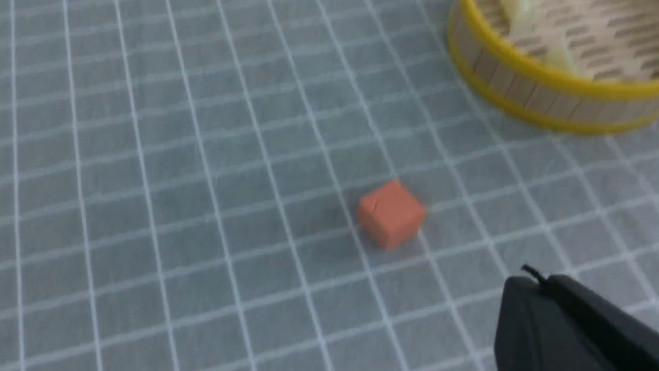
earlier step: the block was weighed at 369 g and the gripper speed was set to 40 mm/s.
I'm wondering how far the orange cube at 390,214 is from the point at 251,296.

Looks like 5 inches.

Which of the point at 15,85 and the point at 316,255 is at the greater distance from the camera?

It would be the point at 15,85.

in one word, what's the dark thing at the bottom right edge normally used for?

gripping

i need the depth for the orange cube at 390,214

Around 15 inches.

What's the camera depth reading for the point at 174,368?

About 14 inches.

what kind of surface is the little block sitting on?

it's on a dark grey surface with a grid of pale lines.

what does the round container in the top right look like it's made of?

bamboo or wood

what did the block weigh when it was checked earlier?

it weighed 369 g.

